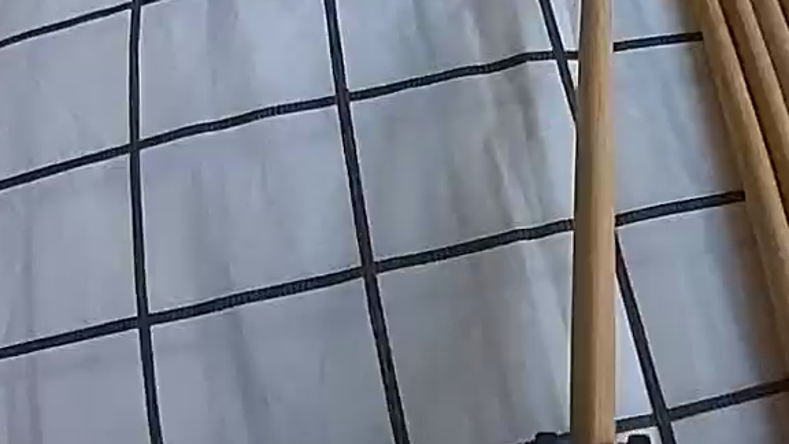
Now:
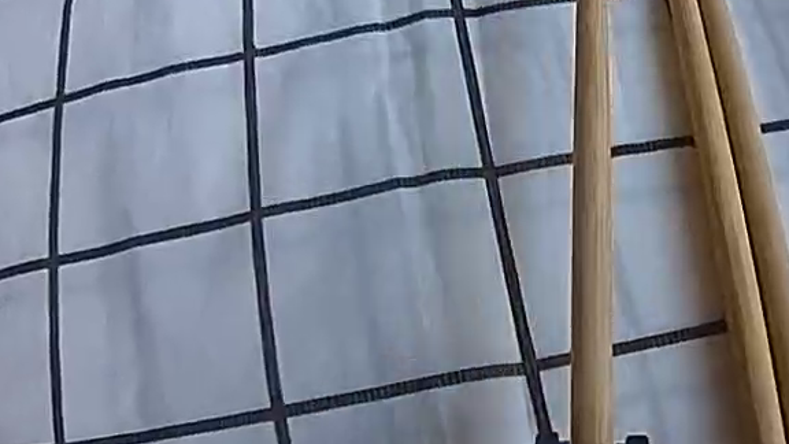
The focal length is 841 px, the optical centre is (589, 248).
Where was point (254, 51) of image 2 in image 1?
[347, 94]
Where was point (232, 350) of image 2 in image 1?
[355, 414]
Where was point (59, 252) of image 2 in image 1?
[150, 310]
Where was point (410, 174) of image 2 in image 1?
[529, 226]
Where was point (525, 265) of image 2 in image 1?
[650, 314]
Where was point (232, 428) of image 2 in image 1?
out of view
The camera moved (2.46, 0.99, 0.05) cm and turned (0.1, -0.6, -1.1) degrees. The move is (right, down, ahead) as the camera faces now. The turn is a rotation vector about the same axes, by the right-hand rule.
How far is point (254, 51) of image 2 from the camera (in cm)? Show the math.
Match in image 1: (347, 94)
Lens distortion: too large to triangulate
Depth by eye ≈ 16.8 cm
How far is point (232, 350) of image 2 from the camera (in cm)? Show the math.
Match in image 1: (355, 414)
Lens distortion: too large to triangulate
Depth by eye ≈ 14.5 cm
